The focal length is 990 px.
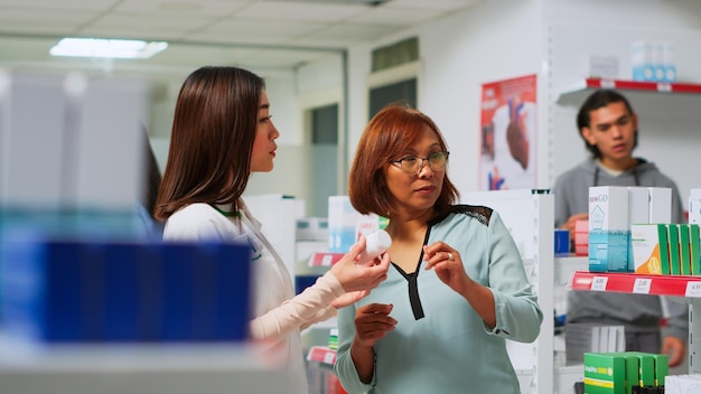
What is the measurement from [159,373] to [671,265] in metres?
2.25

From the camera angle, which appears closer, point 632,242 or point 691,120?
point 632,242

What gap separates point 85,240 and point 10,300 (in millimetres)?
88

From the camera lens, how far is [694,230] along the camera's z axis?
285 centimetres

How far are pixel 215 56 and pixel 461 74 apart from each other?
2.36m

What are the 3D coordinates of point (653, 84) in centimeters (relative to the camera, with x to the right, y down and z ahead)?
(173, -64, 566)

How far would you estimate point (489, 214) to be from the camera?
2184 mm

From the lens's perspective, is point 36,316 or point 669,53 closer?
point 36,316

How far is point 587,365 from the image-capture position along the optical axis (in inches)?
115

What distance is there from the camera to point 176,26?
7.62 m

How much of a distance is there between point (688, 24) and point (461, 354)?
512 centimetres

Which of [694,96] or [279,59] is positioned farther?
[279,59]

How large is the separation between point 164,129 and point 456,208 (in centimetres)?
576

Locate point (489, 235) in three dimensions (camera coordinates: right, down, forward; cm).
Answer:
(30, 8, 213)

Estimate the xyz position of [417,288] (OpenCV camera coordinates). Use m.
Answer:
(0.14, 0.20, 2.12)

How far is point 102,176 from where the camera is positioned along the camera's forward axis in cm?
89

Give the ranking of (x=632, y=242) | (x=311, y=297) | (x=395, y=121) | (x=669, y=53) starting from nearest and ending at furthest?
1. (x=311, y=297)
2. (x=395, y=121)
3. (x=632, y=242)
4. (x=669, y=53)

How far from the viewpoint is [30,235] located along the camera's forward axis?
875mm

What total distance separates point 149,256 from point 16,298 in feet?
0.40

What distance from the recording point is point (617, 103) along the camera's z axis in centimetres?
539

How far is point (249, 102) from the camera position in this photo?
1953 mm

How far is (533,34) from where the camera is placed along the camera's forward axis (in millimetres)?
6219

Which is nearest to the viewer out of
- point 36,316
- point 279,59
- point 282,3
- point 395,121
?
point 36,316
